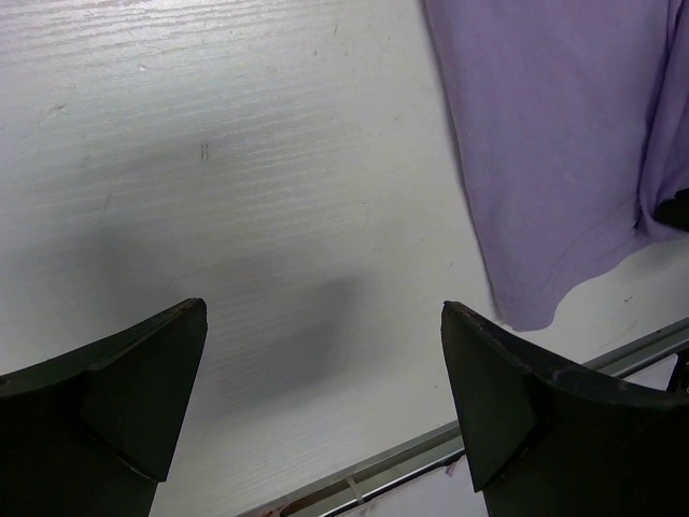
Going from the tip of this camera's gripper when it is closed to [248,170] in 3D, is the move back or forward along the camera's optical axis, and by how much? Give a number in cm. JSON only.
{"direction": "forward", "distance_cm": 2.2}

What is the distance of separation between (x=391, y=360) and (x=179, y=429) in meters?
0.14

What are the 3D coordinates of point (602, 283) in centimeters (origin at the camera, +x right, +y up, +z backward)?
(17.9, -1.4, -28.2)

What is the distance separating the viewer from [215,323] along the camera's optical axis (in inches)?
7.54

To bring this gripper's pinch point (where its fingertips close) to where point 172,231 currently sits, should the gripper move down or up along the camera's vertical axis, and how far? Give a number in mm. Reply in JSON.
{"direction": "up", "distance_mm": 29}

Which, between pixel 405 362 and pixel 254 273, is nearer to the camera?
pixel 254 273

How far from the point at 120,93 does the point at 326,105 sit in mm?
76

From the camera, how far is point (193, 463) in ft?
0.71

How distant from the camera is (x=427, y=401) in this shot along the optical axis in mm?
264

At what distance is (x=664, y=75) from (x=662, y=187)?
0.07 metres

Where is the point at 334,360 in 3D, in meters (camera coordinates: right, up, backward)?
(-0.001, -0.052, -0.224)

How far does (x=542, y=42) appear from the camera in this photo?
0.20m

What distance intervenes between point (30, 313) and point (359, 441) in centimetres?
18.4

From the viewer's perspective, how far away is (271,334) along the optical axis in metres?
0.20

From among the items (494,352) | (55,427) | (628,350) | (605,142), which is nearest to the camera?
(55,427)

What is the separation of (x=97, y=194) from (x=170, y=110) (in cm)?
4.1

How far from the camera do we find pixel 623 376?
0.33 metres

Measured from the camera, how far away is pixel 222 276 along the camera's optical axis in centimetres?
18.4

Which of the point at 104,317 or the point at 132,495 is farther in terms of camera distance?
the point at 104,317

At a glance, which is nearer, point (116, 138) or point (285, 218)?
point (116, 138)

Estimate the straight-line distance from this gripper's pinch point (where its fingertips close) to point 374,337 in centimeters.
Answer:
8.6

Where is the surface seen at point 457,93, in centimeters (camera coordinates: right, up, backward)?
(5.5, 7.7, -19.1)

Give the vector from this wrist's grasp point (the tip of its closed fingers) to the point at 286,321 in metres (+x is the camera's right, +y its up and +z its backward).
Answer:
(-0.019, -0.012, -0.055)

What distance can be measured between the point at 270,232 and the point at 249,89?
58mm

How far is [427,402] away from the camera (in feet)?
0.87

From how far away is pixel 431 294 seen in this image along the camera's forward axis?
23.1cm

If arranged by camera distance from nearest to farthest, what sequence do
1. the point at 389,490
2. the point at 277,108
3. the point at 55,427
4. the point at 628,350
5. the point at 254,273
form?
the point at 55,427, the point at 277,108, the point at 254,273, the point at 389,490, the point at 628,350
